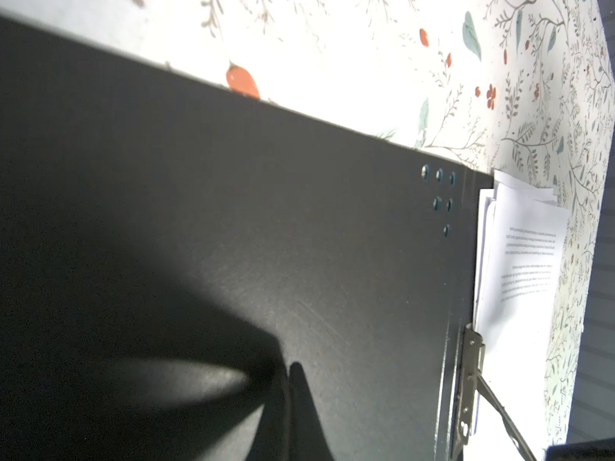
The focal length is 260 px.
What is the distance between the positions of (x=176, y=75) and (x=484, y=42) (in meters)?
0.206

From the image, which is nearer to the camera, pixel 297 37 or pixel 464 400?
pixel 297 37

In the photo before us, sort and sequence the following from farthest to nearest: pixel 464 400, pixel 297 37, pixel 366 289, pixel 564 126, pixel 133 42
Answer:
pixel 564 126 → pixel 464 400 → pixel 366 289 → pixel 297 37 → pixel 133 42

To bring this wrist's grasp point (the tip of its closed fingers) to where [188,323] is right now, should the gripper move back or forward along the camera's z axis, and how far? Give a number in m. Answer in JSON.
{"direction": "back", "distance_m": 0.020}

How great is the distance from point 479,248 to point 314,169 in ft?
0.537

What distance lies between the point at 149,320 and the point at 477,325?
22.7cm

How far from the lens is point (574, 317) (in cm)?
50.8

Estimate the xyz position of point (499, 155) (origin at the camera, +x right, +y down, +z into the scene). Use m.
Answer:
(0.150, -0.056, 0.216)

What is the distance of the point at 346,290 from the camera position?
115 mm

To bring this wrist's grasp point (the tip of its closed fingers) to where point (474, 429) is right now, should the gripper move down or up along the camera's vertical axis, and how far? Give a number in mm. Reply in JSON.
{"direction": "down", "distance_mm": 98}

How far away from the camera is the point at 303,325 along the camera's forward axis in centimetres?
10.2

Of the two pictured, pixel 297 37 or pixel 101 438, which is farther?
pixel 297 37

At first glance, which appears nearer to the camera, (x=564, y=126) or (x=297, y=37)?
(x=297, y=37)

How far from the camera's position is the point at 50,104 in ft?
0.169

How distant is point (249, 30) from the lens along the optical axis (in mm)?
79

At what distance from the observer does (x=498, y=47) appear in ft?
0.645

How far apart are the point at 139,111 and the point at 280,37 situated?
0.171 ft

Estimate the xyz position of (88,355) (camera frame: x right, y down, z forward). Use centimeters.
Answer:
(-5.4, 2.9, 5.9)

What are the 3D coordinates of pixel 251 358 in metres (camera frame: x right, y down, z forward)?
(-0.020, 0.041, 0.088)

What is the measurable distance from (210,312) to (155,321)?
0.050ft

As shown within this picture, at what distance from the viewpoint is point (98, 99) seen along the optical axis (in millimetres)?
57

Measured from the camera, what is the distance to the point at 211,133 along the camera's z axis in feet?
0.242

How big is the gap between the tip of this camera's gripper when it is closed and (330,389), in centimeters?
3.2

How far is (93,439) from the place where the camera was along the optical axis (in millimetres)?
61

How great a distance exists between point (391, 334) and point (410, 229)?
0.053m

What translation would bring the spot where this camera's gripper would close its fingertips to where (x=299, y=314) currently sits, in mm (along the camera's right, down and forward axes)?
(5, -20, 7)

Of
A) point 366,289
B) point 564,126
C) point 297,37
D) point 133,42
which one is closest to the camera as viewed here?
point 133,42
